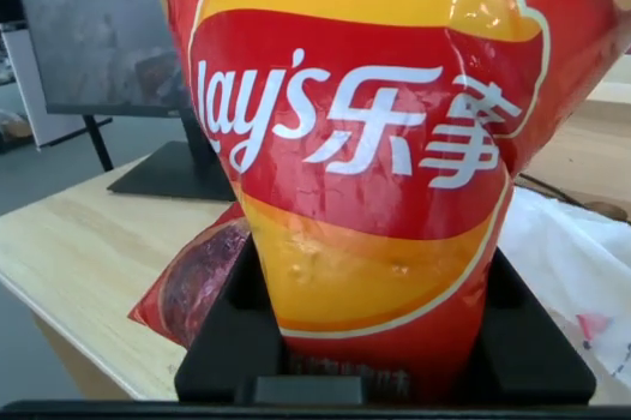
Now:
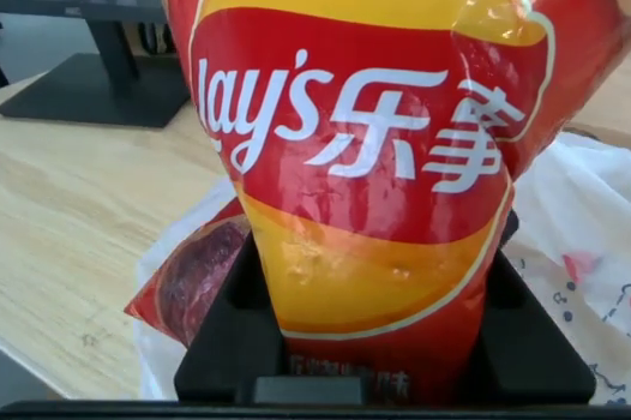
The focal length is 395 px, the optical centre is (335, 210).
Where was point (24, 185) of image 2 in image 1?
[127, 246]
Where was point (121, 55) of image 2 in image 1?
[206, 144]
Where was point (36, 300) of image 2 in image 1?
[134, 337]
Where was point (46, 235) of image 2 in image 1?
[142, 287]
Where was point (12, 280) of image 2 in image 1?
[117, 320]
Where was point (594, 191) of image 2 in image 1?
[595, 259]
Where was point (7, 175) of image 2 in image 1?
[115, 238]
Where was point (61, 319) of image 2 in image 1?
[153, 354]
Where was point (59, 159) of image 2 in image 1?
[153, 226]
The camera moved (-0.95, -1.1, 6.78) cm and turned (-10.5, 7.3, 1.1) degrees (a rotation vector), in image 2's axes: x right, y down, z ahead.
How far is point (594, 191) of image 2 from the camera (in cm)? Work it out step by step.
In image 1: (595, 259)
Lens distortion: small
With the camera's turn undone = (595, 259) rotated by (10.5, -7.3, -1.1) degrees = (527, 181)
Disparity in x = 527 - 594 = -67 px
Pixels from centre = 527 - 335 = 192 px
Depth = (focal length × move right - pixels from centre × move ahead) / disparity = (395 × (-0.95) - 192 × 6.78) / (-67) = (-375.25 - 1301.76) / (-67) = -1677.01 / (-67) = 25.0 cm
